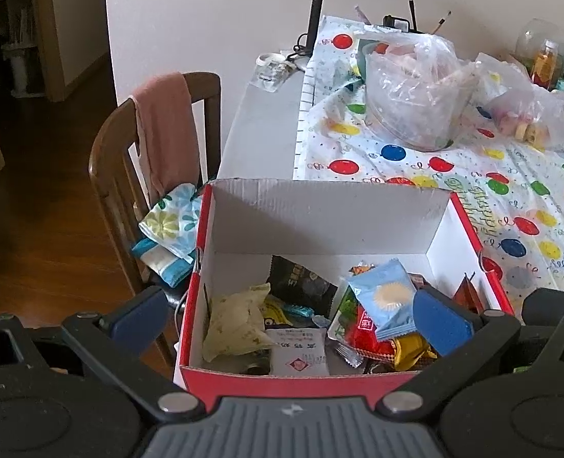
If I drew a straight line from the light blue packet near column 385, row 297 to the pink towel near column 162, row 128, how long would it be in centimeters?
Just about 60.4 centimetres.
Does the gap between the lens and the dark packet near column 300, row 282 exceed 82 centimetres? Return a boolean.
false
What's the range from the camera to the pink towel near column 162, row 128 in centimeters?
75.5 centimetres from the camera.
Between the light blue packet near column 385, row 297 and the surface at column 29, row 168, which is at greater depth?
The surface at column 29, row 168 is more distant.
